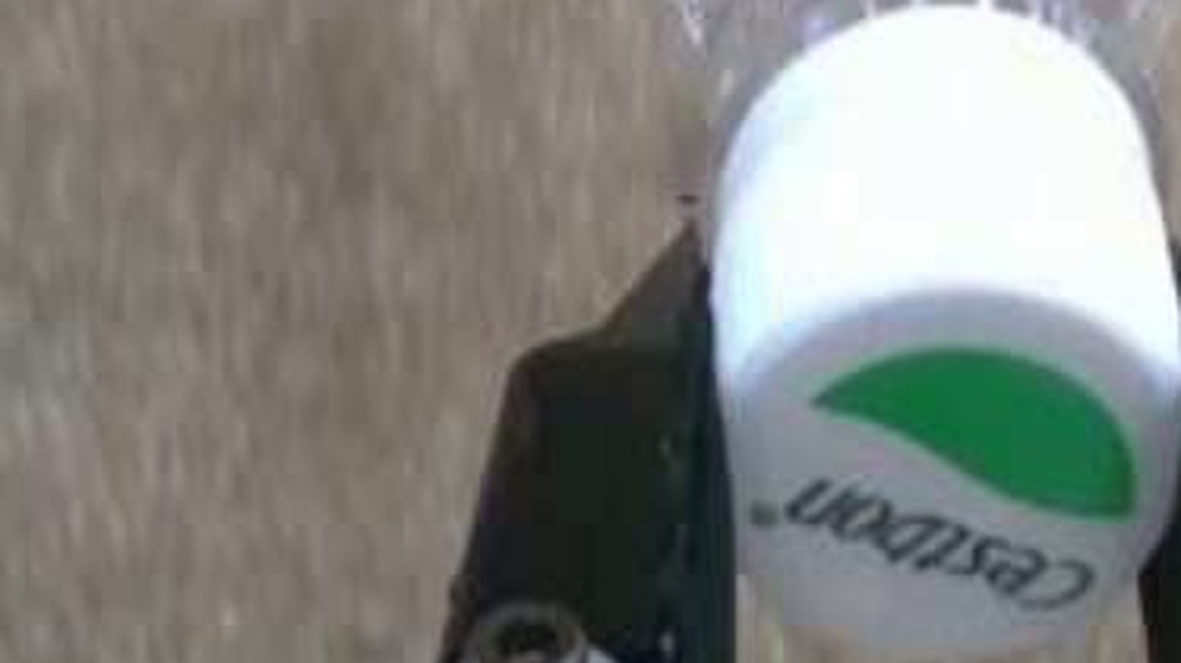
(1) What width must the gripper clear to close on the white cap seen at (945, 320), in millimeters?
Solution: 31 mm or so.
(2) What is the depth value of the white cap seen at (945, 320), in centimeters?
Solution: The depth is 9.9 cm.
